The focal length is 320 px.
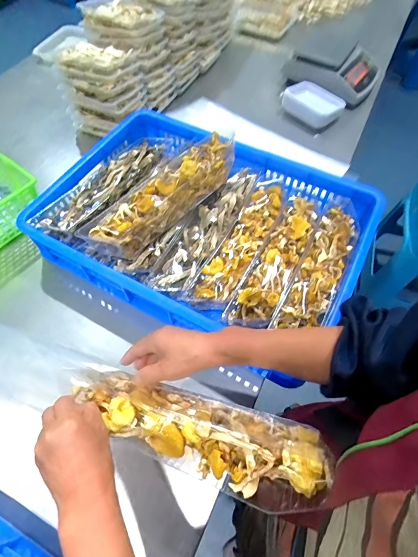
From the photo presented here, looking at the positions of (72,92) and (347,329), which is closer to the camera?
(347,329)

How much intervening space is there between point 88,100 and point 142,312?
21.39 inches

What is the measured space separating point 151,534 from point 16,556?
0.161 m

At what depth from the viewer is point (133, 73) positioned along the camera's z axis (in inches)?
30.03

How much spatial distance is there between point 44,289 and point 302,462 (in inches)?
21.39

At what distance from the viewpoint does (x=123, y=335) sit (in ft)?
1.894

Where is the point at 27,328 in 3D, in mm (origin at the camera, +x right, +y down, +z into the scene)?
(-329, 91, 582)

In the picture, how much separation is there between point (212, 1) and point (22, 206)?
2.652 ft

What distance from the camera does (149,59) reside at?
806mm

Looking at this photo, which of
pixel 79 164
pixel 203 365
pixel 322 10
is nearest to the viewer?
pixel 203 365

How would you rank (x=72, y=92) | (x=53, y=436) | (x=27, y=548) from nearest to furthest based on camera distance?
(x=53, y=436) → (x=27, y=548) → (x=72, y=92)

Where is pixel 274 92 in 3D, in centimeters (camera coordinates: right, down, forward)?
(20.5, -58.9, 101.3)

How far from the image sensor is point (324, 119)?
94.7 centimetres

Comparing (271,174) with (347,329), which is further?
(271,174)

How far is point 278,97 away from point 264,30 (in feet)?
1.105

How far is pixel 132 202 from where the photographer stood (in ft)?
1.883

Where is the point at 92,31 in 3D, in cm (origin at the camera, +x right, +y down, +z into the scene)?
(-28.8, -61.0, 79.2)

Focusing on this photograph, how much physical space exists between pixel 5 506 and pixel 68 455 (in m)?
0.255

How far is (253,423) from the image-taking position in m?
0.354

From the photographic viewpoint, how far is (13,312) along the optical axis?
60.0cm

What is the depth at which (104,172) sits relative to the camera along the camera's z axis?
0.670m

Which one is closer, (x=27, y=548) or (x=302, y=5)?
(x=27, y=548)

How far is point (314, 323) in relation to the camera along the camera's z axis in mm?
525
